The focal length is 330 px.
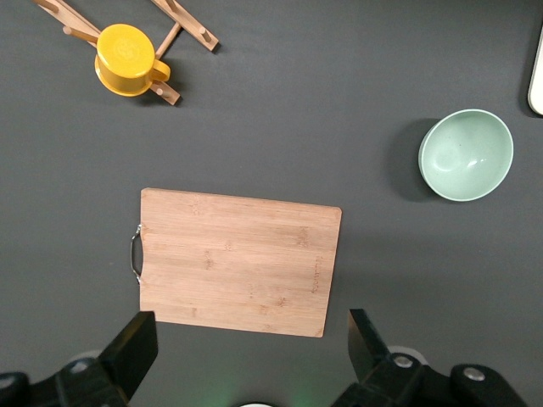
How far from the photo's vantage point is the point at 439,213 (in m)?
0.550

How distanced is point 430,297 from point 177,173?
0.488 meters

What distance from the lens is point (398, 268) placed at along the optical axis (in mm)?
570

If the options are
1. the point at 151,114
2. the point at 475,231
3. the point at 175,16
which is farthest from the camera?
the point at 475,231

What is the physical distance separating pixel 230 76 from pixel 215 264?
30.8 centimetres

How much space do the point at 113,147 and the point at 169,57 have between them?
0.556ft

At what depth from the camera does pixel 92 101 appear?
0.518m

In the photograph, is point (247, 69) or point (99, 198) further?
point (99, 198)

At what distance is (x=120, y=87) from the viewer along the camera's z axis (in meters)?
0.443

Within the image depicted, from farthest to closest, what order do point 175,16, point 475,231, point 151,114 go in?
point 475,231, point 151,114, point 175,16

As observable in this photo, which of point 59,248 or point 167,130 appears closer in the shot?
point 167,130

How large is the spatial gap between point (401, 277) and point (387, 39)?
1.280ft

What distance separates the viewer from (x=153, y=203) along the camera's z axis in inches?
21.27

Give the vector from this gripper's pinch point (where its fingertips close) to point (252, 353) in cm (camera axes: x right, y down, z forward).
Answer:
(-3.0, 20.8, 44.1)

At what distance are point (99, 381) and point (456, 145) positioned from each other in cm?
56.4

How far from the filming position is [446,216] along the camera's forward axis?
55.1 cm

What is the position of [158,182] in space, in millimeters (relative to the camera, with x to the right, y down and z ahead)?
(-192, -41, 544)

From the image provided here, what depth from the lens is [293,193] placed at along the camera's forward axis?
54.5 cm

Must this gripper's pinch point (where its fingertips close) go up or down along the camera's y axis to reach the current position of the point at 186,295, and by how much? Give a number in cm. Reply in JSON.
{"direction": "down", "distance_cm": 9.3}

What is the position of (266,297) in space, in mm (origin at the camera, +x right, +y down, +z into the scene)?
(-13, 157, 572)

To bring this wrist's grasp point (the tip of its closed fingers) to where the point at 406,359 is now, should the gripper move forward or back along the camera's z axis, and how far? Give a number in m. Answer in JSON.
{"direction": "back", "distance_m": 0.059}

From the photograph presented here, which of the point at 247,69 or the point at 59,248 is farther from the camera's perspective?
the point at 59,248

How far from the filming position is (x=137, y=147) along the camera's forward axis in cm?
53.3

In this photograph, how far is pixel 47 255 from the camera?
57.1 centimetres

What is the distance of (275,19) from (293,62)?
0.220 feet

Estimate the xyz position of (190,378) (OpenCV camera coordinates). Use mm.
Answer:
(-158, 325, 618)

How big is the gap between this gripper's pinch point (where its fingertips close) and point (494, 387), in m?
0.103
